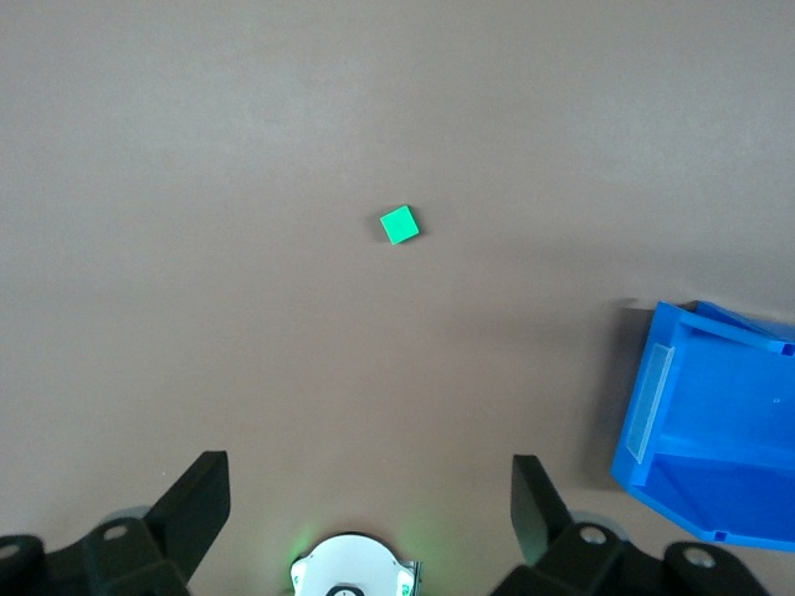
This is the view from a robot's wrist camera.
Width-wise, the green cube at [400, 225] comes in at 4 cm.
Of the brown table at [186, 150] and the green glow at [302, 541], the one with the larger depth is the green glow.
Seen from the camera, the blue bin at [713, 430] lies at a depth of 63 cm.
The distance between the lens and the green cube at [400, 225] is 56 cm.
